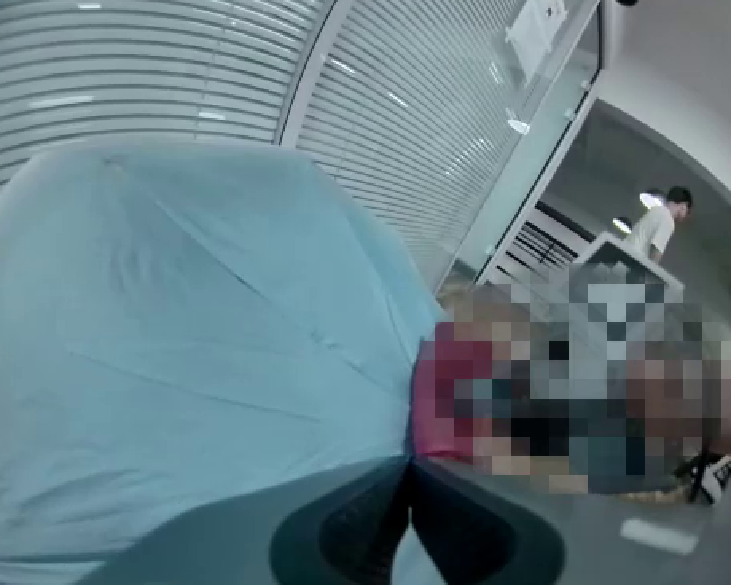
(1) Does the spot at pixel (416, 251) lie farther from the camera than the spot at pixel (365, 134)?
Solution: yes
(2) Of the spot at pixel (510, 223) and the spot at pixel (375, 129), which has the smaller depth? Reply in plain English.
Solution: Of the spot at pixel (510, 223) and the spot at pixel (375, 129), nearest the camera position is the spot at pixel (375, 129).
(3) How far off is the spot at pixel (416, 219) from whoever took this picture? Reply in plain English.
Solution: From where the picture was taken, the spot at pixel (416, 219) is about 96 centimeters away.
